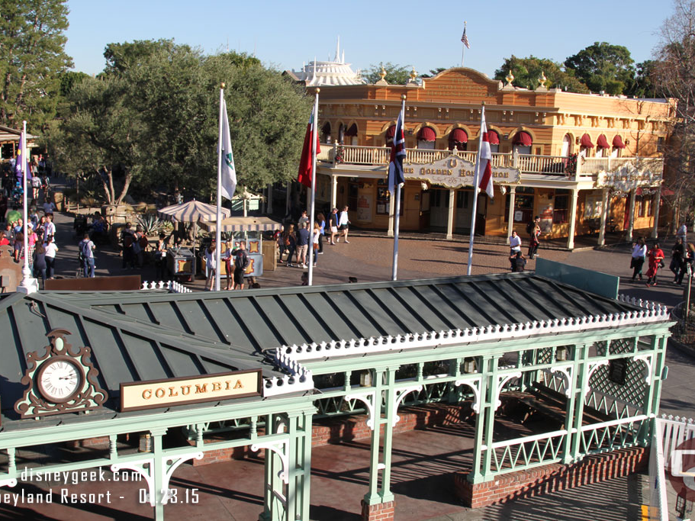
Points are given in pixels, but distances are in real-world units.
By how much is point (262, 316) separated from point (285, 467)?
2.41 metres

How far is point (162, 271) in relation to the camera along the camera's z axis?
2232 centimetres

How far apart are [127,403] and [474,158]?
80.8ft

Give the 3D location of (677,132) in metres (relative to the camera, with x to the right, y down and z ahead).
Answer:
(13.65, -5.31, 29.53)

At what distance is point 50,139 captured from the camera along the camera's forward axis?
119ft

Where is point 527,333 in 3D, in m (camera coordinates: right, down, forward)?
(2.66, 1.08, 10.53)

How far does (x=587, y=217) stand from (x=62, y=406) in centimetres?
3022

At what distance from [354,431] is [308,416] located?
178 inches

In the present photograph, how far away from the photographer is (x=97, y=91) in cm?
3706

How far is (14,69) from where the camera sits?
54560 mm

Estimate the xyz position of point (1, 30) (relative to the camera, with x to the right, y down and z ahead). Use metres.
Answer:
(-26.27, -17.42, 54.31)

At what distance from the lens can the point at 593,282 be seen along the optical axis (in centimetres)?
1275

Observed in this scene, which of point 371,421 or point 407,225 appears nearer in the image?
point 371,421

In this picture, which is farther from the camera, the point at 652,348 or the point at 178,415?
the point at 652,348

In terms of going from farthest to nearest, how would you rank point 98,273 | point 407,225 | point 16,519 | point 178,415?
1. point 407,225
2. point 98,273
3. point 16,519
4. point 178,415

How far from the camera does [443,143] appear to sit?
3267 centimetres

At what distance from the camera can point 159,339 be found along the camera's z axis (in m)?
8.21

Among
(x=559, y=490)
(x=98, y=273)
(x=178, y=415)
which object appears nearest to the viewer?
(x=178, y=415)

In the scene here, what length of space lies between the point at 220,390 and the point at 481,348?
166 inches

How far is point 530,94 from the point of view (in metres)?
31.3

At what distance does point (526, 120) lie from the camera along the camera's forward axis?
31587 millimetres

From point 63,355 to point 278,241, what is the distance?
62.8 feet
